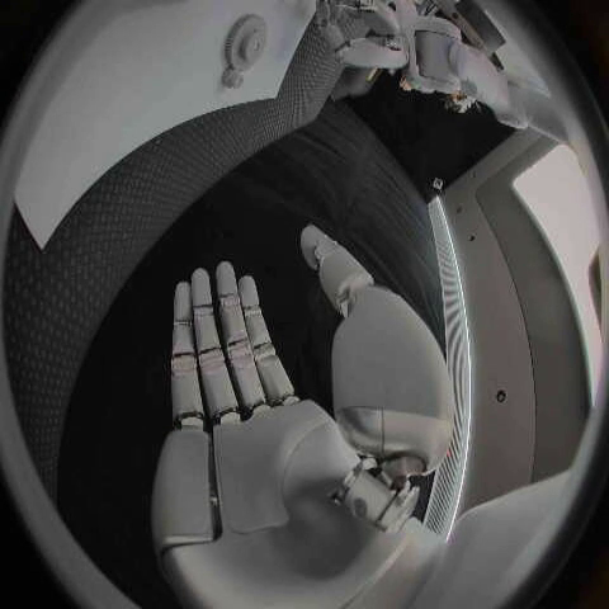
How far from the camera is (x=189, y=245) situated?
227 mm

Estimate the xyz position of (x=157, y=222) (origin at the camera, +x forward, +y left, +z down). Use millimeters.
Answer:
(177, 197, -90)

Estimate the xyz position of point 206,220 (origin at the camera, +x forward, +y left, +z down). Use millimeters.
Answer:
(250, 159, -114)

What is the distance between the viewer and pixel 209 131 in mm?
165

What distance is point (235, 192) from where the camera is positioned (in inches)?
11.60

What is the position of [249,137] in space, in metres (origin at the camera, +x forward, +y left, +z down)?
(0.268, 0.101, -0.263)

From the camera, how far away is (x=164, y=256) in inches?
7.86

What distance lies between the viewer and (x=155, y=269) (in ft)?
0.621

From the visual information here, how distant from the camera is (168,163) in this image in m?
0.136

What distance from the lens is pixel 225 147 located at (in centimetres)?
22.3

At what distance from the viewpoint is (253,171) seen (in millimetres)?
327

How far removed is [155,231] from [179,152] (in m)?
0.095

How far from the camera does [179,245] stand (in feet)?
0.711
